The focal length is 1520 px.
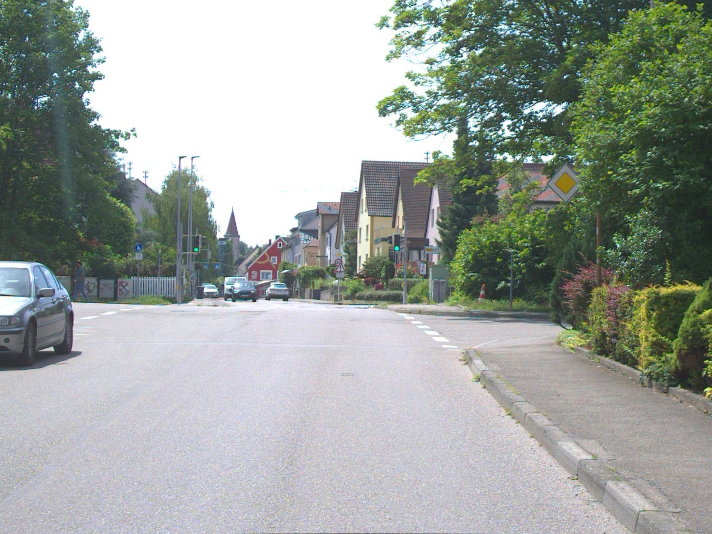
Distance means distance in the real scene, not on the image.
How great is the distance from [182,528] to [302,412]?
6.01 metres

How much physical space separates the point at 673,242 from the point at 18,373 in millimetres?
8191

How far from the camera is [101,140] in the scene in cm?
6690

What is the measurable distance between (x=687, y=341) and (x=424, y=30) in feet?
97.2

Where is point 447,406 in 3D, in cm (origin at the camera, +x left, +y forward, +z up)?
(-91, 1512, -137)

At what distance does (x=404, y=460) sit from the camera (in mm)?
11040

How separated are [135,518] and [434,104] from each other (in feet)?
118

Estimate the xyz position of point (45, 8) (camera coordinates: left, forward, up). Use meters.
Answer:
(13.18, 64.63, 10.91)

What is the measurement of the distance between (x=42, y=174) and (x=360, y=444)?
188ft

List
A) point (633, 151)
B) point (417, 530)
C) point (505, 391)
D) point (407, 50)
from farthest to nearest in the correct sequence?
point (407, 50) → point (633, 151) → point (505, 391) → point (417, 530)

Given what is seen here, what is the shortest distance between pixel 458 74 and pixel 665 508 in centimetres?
4012

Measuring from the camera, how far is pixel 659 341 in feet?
50.2

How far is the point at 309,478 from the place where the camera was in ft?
33.5

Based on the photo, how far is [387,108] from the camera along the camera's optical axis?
1729 inches

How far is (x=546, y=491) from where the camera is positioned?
32.1 feet

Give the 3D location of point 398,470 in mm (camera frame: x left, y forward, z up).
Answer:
(-300, 10691, -1418)

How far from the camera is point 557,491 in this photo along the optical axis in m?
9.77

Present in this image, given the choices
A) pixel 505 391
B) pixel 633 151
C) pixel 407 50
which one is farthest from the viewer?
pixel 407 50

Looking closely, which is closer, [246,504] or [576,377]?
[246,504]

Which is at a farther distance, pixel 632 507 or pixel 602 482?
pixel 602 482

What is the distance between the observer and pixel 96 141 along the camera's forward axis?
66.5 metres

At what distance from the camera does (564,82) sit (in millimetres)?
39164

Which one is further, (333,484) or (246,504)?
(333,484)
